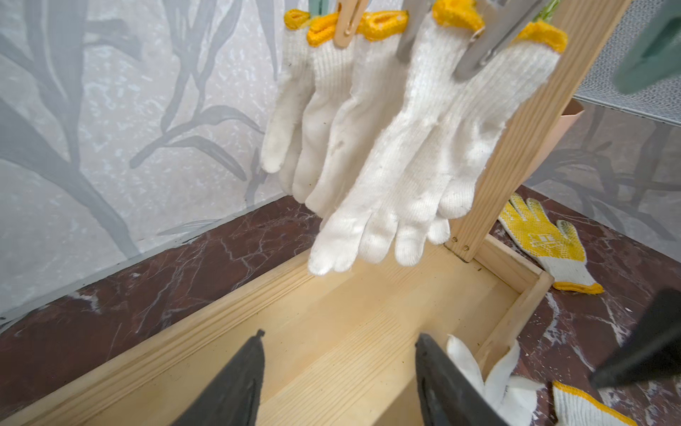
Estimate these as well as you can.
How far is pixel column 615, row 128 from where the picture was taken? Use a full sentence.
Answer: From the viewpoint of this photo, pixel column 615, row 128 is 49 centimeters away.
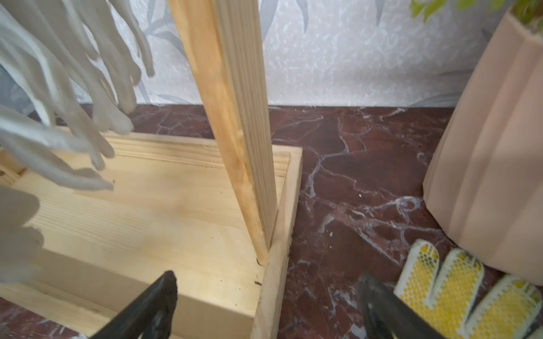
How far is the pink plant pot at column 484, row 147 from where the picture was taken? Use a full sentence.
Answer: From the viewpoint of this photo, the pink plant pot at column 484, row 147 is 15 centimeters away.
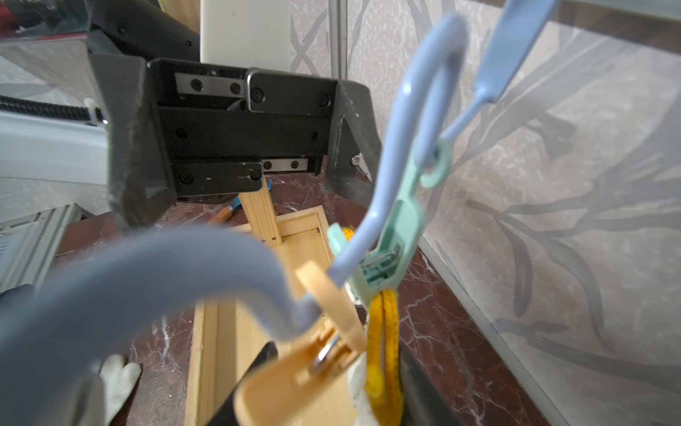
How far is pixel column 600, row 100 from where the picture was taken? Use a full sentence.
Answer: From the viewpoint of this photo, pixel column 600, row 100 is 21 centimeters away.
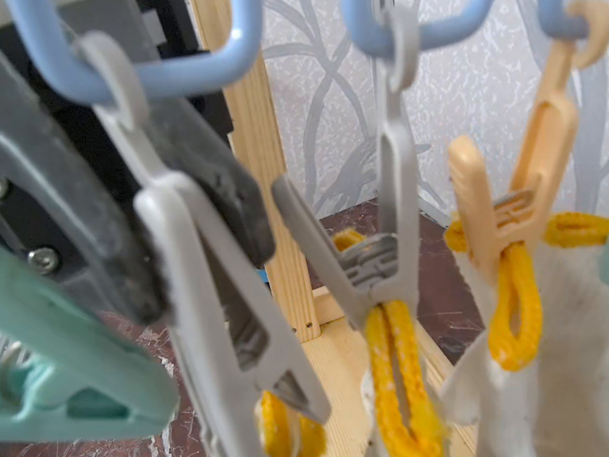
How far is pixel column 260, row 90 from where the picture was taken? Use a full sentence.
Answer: From the viewpoint of this photo, pixel column 260, row 90 is 37 centimeters away.
